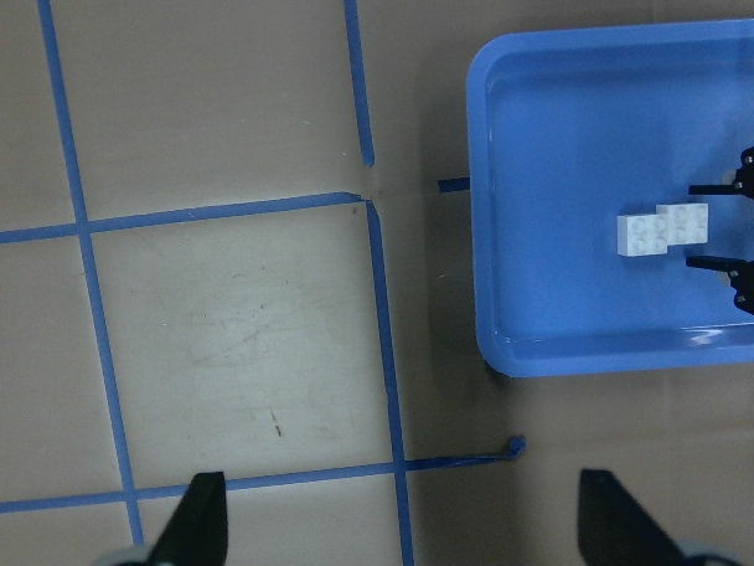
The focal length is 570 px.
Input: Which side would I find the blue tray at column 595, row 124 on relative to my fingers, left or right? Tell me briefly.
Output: Should be right.
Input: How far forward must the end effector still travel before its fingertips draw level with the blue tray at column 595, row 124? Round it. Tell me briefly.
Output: The blue tray at column 595, row 124: 0.32 m.
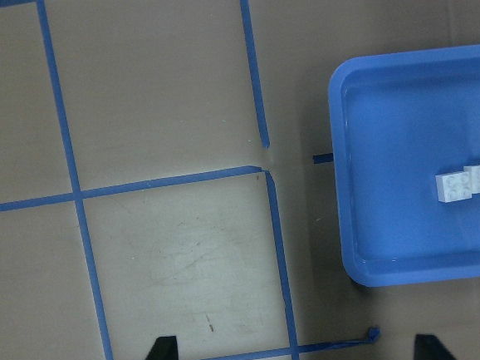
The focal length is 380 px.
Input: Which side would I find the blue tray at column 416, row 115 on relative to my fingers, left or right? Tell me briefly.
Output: Should be right.
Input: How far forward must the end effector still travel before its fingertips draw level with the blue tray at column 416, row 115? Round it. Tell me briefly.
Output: The blue tray at column 416, row 115: 0.32 m.
